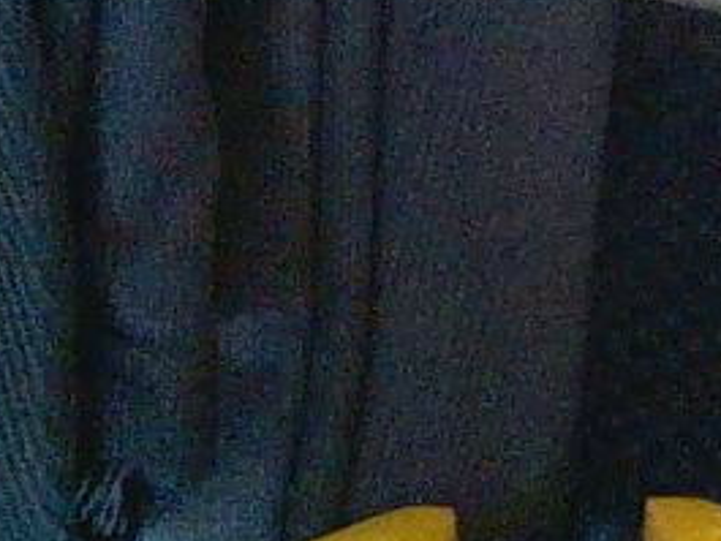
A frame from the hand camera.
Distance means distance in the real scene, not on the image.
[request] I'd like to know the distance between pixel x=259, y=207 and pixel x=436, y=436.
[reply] 2.5cm
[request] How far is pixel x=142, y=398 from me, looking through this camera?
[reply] 8.9cm
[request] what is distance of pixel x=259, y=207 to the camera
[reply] 9.1cm
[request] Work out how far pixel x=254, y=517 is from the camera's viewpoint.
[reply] 9.9cm
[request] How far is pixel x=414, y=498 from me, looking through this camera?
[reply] 9.8cm
